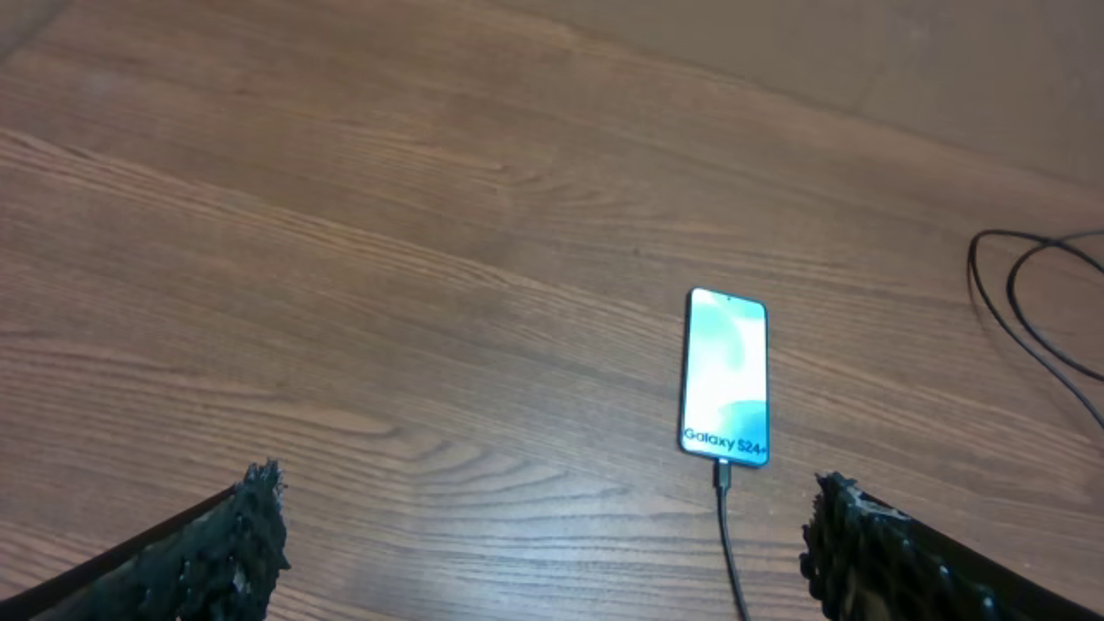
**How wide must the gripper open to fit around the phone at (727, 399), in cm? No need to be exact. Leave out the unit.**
8

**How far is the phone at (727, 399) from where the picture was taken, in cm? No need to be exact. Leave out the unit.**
48

